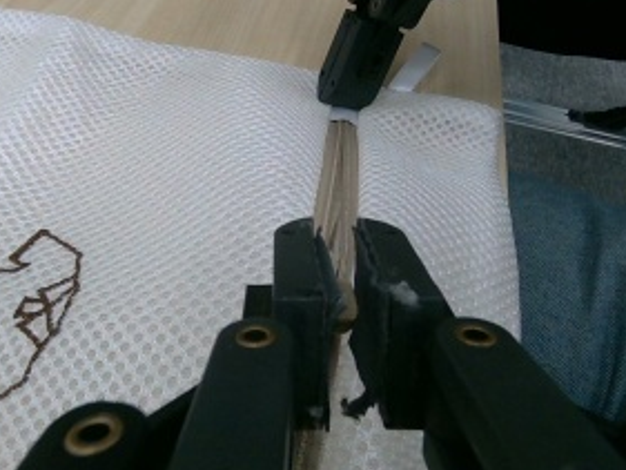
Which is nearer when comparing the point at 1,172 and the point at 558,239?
the point at 1,172

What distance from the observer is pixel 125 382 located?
5.92 inches

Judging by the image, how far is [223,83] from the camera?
0.22 metres

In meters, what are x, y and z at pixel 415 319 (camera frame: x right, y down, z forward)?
(0.016, 0.014, 0.078)

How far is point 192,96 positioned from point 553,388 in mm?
194

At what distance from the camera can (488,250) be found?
18.8 centimetres

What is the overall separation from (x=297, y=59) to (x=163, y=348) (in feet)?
0.53

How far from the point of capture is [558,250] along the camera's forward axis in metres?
0.27

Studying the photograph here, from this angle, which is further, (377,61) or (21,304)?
(377,61)

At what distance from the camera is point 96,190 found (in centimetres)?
18.4

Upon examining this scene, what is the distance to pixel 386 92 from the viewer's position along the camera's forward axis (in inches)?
8.95

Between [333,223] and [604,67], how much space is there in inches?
70.00

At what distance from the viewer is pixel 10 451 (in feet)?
0.45

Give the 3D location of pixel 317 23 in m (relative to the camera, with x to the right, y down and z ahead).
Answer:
(0.002, -0.117, 0.264)

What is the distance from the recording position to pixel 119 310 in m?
0.16

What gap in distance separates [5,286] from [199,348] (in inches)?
2.75

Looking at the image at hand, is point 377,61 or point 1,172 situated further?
point 377,61
